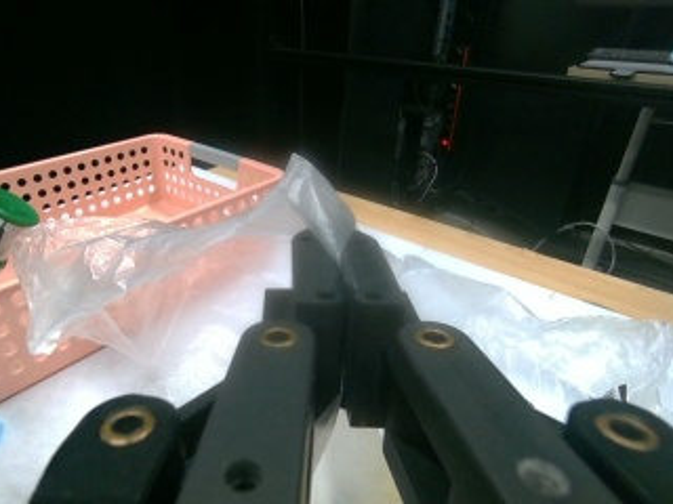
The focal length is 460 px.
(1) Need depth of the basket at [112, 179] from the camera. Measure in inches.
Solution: Approx. 19.0 inches
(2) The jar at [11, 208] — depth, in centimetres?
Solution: Approx. 28.5 centimetres
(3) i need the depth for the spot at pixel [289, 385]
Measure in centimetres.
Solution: Approx. 6.0 centimetres
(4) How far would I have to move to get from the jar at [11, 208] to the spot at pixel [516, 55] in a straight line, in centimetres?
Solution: Approx. 192.0 centimetres
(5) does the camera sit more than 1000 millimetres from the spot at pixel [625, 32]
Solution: Yes
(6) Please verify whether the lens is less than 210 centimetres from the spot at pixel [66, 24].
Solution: Yes
